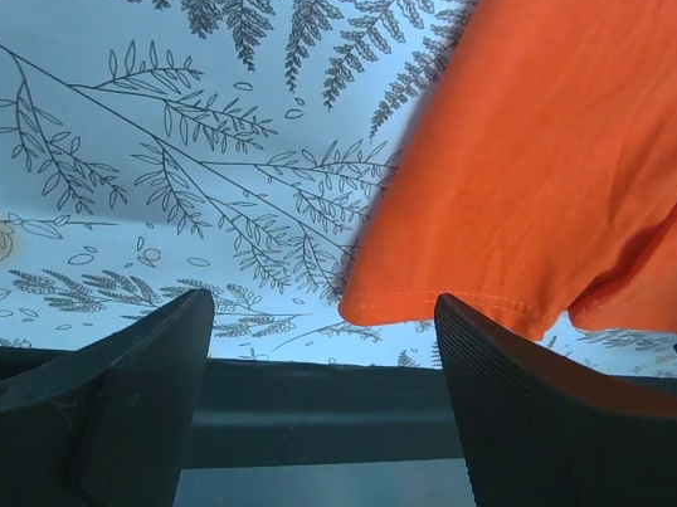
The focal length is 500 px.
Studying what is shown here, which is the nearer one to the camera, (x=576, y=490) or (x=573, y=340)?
(x=576, y=490)

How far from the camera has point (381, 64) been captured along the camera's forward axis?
13.7 cm

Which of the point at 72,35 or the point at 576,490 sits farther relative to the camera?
the point at 72,35

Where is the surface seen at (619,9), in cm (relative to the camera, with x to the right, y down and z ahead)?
(7.8, -6.8, 13.6)

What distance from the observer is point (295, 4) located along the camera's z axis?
120mm

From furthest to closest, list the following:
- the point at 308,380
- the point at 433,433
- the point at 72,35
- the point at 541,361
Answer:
the point at 433,433
the point at 308,380
the point at 72,35
the point at 541,361

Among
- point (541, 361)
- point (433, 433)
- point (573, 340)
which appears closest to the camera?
point (541, 361)

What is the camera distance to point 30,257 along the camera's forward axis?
0.531 feet

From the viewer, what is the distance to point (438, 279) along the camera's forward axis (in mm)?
200

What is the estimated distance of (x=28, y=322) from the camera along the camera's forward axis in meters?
0.184

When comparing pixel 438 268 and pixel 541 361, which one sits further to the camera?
pixel 438 268

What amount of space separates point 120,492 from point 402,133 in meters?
0.121

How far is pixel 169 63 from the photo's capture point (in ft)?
0.408

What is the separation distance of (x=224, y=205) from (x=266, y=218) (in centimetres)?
1.5

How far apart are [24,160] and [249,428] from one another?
20.0 centimetres

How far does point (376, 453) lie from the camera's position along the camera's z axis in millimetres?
350

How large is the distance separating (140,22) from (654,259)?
8.52 inches

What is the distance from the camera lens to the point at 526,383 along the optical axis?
0.081m

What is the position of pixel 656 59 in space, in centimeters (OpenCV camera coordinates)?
(9.9, -6.0, 15.3)

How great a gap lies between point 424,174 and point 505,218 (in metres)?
0.049

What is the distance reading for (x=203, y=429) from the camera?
0.905 feet

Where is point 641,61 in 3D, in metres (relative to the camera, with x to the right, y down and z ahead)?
(0.093, -0.059, 0.151)

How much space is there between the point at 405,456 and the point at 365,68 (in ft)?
1.007
